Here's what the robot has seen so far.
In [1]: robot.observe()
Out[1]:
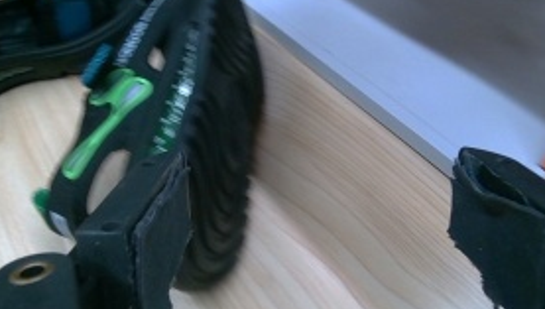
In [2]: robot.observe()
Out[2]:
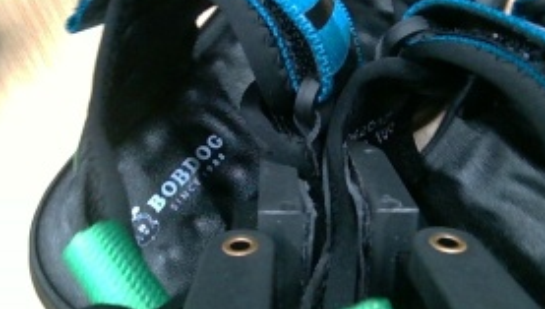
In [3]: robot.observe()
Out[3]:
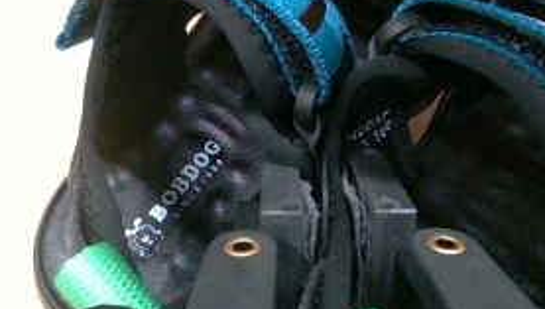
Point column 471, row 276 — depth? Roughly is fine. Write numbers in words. six centimetres
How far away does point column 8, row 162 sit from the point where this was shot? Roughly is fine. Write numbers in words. twenty-two centimetres
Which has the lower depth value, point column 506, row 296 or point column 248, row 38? point column 506, row 296
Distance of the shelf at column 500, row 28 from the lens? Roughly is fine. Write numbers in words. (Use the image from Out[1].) twenty-eight centimetres
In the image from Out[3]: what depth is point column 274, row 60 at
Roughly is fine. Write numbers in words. nine centimetres
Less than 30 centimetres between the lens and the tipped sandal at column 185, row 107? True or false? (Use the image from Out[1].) true
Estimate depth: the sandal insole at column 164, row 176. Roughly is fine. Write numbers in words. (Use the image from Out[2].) fifteen centimetres
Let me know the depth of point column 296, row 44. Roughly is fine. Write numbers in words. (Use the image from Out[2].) nine centimetres
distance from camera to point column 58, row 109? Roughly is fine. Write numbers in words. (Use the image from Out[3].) twenty-four centimetres
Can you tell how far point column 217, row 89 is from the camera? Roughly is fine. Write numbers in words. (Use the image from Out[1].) eighteen centimetres
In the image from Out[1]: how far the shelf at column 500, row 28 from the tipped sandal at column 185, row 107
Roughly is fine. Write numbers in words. twenty-three centimetres
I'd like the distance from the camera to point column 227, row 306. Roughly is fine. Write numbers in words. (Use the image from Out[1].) twenty centimetres
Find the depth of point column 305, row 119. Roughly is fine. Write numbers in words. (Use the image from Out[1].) twenty-six centimetres
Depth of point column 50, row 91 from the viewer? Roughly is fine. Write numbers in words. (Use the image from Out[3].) twenty-five centimetres
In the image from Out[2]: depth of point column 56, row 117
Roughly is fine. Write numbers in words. twenty centimetres
